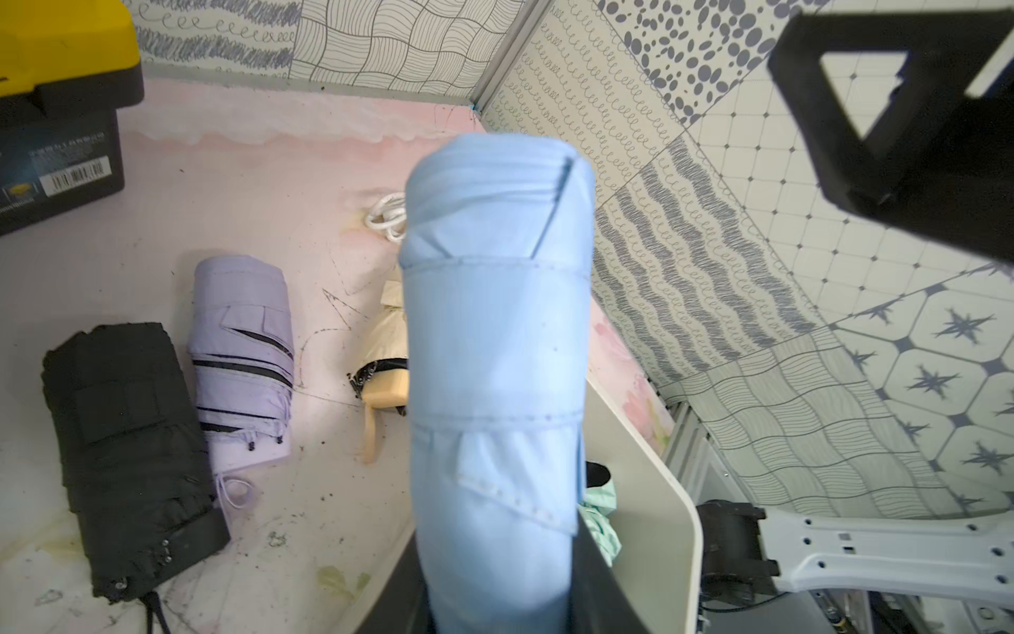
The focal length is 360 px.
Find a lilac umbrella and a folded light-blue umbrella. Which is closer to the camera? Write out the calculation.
Lilac umbrella: at (242, 351), depth: about 27.6 cm
Folded light-blue umbrella: at (494, 357), depth: about 6.0 cm
Comparison: 6.0 < 27.6
Answer: folded light-blue umbrella
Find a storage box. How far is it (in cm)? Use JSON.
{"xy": [658, 467], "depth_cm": 34.3}
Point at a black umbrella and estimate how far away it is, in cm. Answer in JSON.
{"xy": [126, 440], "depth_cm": 21.8}
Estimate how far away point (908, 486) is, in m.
0.540
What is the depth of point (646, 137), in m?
0.613
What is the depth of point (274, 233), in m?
0.374
